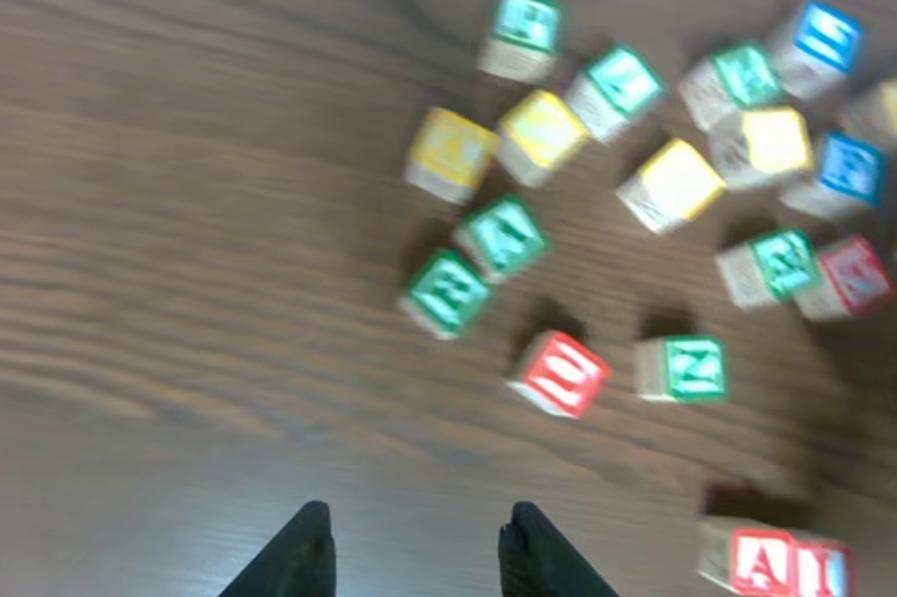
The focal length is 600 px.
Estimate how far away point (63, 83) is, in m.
0.30
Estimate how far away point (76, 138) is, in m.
0.30
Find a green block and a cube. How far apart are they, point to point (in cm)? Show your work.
Green block: pixel (449, 294), depth ≈ 27.7 cm
Cube: pixel (543, 131), depth ≈ 28.8 cm
Gap in the image plane ≈ 9.2 cm
Depth gap = 28.8 - 27.7 = 1.1 cm
Total distance = √(gap in the image plane² + depth gap²) = √(9.2² + 1.1²) = 9.3 cm
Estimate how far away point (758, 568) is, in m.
0.28
